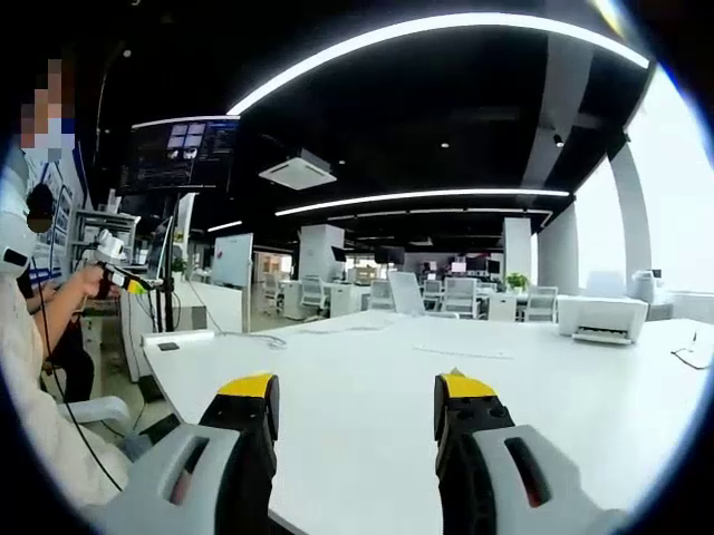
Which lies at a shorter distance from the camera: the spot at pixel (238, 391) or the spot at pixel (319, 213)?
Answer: The spot at pixel (238, 391) is the nearer one.
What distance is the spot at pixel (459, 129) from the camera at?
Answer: About 2.38m from the camera.
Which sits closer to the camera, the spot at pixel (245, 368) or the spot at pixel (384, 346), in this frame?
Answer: The spot at pixel (245, 368) is closest.
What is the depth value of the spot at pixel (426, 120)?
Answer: The depth is 2.34m.
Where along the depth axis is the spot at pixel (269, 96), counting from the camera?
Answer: It's 1.64m away.
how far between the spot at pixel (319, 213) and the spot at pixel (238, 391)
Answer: Looks like 5.09m.
